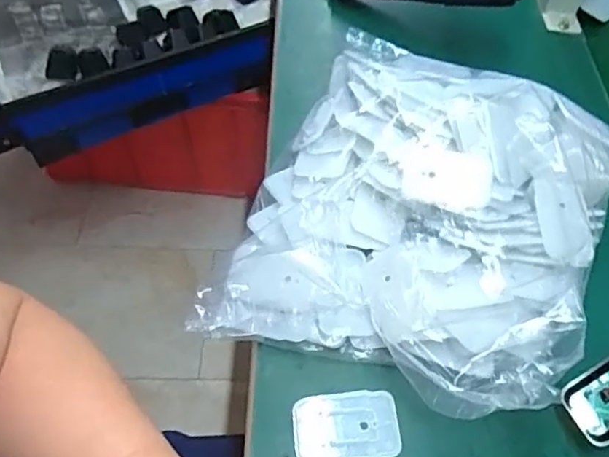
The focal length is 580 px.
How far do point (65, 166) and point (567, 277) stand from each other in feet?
3.98

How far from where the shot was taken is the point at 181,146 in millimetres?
1267

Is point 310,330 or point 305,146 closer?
point 310,330

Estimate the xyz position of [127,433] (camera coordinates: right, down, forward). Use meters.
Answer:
(-0.093, 0.107, 0.310)

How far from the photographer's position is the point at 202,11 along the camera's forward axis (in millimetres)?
1047

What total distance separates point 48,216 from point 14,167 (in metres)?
0.15

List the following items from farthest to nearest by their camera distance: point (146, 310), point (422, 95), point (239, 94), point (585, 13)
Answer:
point (146, 310)
point (239, 94)
point (585, 13)
point (422, 95)

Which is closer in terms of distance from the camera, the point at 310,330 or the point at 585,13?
the point at 310,330

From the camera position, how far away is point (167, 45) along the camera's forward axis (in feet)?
3.13

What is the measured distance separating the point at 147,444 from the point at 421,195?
0.845 feet

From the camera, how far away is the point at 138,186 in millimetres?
1385

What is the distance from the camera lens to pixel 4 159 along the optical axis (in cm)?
138.3

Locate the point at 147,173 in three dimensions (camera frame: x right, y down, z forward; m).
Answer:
(-0.360, -0.126, 1.350)

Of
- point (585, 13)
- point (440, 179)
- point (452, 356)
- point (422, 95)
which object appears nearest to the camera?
point (452, 356)

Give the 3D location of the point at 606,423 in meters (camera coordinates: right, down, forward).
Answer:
(0.205, 0.133, 0.381)

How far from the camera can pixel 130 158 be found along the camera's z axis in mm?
1315

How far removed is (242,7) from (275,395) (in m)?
0.82

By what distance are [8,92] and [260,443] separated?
29.75 inches

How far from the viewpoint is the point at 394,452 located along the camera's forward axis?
1.249ft

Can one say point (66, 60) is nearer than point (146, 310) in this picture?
Yes

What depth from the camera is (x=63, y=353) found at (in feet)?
1.10

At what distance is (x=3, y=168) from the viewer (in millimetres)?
1388
